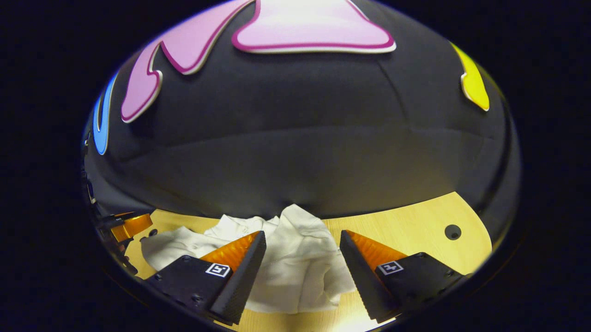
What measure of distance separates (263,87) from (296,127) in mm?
61

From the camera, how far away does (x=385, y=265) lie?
6.1 centimetres

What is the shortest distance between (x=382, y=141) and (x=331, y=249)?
209 millimetres

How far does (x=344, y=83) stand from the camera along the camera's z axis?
120 millimetres

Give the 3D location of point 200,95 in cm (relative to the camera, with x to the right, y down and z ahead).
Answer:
(-10.3, -9.1, 11.4)

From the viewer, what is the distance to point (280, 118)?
0.15 meters

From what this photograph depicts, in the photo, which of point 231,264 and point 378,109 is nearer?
point 231,264

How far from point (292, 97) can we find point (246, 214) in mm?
282

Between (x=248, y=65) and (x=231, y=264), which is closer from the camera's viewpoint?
(x=231, y=264)

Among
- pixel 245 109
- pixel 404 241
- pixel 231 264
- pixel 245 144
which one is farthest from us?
pixel 404 241

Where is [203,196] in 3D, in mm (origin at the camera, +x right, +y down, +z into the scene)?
(-193, 63, 259)

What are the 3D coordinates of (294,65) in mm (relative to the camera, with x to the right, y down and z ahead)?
(-2, -111, 106)

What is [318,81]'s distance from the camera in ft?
0.39

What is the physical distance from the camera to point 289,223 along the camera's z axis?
0.26 meters

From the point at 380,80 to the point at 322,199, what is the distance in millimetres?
226

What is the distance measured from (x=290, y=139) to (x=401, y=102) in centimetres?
15.0

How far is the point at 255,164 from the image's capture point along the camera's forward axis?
0.19m

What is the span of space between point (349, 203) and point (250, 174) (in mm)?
190

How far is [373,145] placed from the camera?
0.17 m

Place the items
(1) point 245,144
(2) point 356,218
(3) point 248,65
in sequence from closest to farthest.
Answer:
(3) point 248,65 < (1) point 245,144 < (2) point 356,218

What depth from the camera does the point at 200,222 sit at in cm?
33.3

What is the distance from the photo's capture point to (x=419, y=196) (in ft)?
0.85

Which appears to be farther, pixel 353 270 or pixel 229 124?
pixel 229 124
